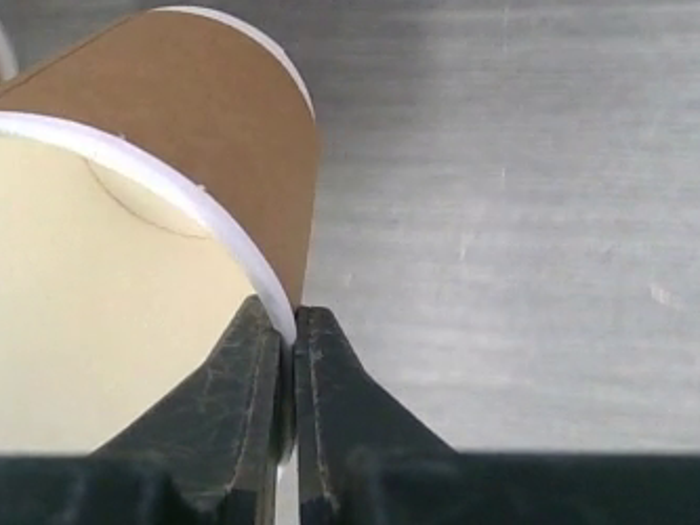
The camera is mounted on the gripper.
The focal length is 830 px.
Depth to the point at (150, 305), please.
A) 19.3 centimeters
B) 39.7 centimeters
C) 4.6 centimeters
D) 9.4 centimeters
A
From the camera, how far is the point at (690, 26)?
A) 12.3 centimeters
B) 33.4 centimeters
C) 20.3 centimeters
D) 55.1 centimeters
C
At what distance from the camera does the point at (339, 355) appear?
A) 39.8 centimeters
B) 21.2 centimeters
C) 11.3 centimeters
C
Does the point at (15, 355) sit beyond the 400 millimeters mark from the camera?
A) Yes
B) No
B
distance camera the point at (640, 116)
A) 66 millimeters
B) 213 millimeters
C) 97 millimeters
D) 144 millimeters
B
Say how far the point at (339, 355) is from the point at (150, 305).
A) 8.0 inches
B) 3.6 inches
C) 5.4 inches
B
